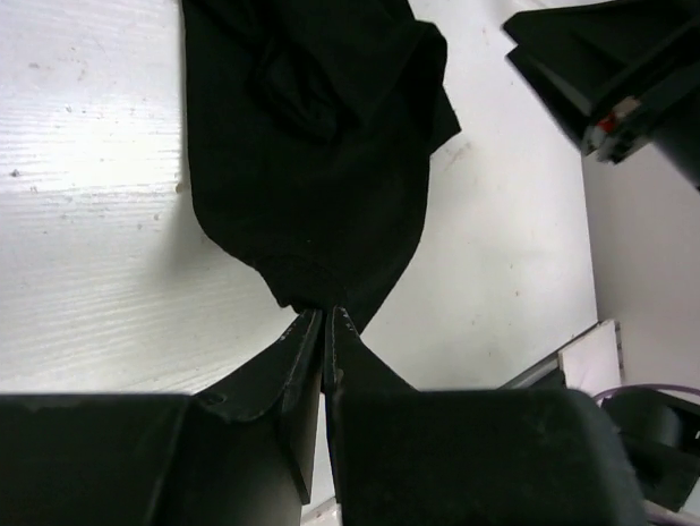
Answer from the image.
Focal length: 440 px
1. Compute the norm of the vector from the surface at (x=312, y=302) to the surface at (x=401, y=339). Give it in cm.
16.8
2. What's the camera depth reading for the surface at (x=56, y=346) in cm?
18.8
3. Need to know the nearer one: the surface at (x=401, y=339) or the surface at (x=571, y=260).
surface at (x=401, y=339)
